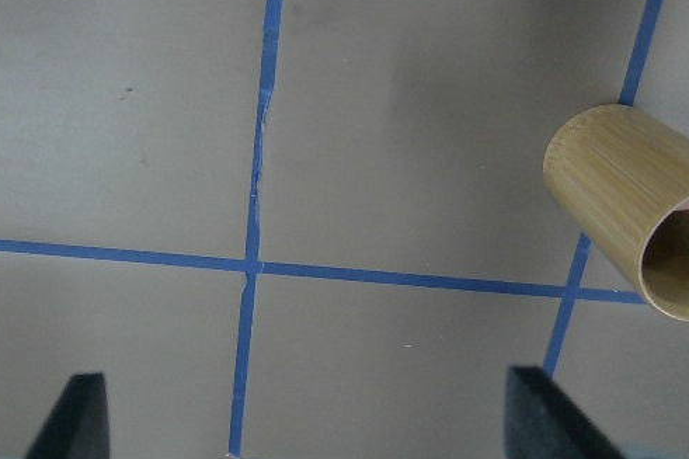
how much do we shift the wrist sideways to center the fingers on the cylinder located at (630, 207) Estimate: 18.9 centimetres right.
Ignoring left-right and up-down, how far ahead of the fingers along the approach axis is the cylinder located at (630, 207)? 18.8 centimetres or so.
